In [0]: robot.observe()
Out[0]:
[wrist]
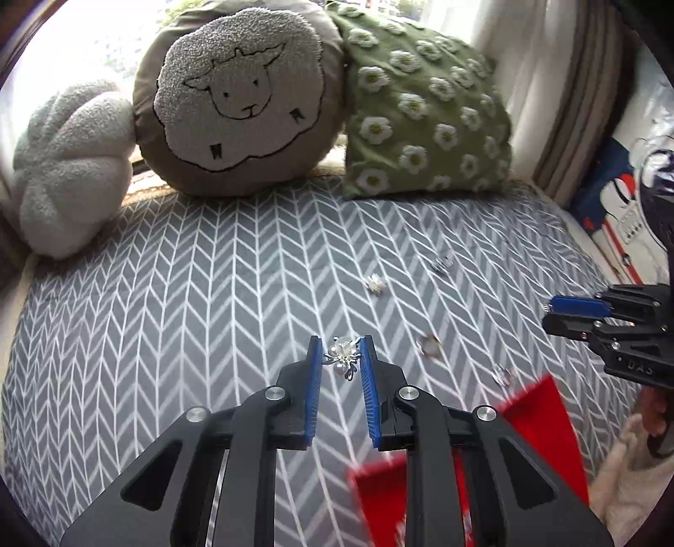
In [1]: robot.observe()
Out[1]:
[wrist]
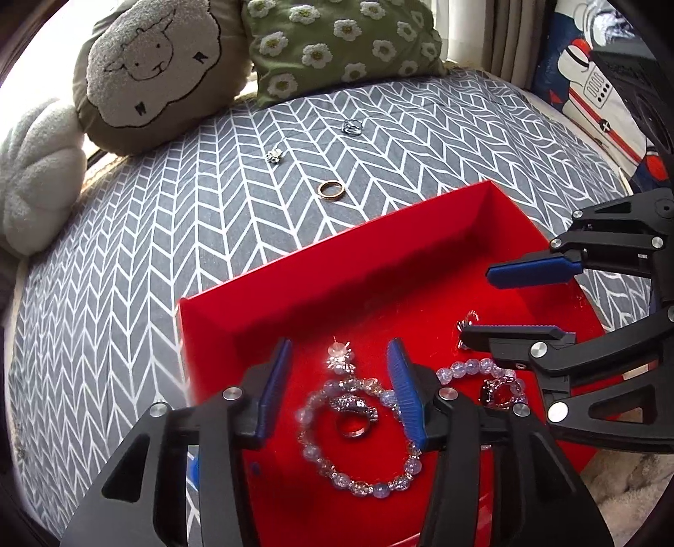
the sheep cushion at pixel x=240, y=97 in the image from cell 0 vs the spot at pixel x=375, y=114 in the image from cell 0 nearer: the sheep cushion at pixel x=240, y=97 in the image from cell 0
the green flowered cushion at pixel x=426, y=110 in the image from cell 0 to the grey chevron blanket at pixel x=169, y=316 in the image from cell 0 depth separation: 3 in
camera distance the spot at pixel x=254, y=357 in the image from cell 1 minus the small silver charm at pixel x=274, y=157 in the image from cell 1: -4 in
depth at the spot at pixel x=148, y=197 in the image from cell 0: 14 in
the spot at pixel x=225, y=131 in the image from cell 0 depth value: 11 in
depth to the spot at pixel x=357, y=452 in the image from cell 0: 7 in
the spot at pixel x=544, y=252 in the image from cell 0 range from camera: 13 in
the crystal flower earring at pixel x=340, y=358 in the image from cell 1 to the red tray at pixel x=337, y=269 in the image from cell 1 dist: 2 in
